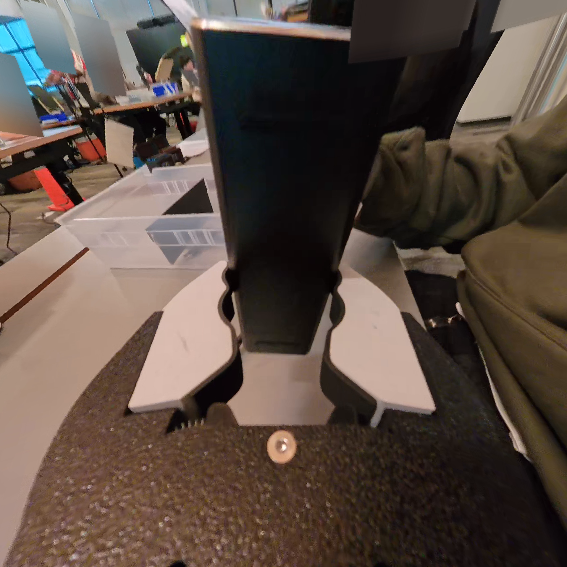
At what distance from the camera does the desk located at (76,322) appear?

33.7 centimetres

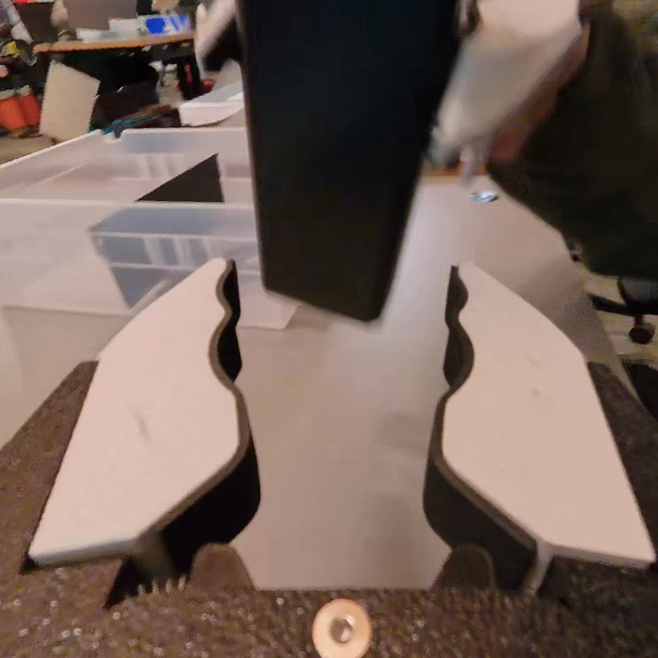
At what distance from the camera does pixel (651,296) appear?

33.5 centimetres

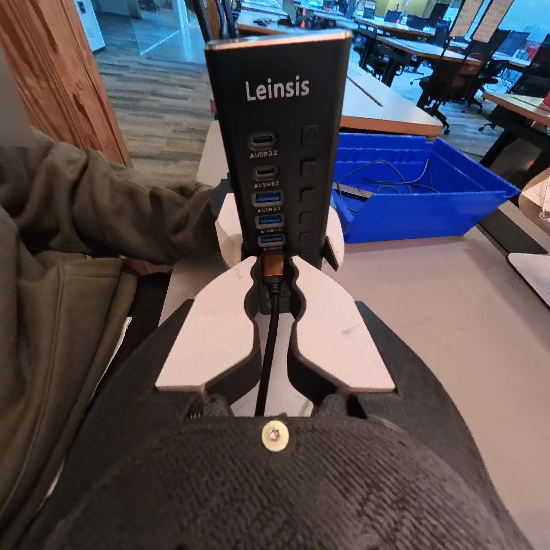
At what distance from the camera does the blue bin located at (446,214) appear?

38.6 centimetres

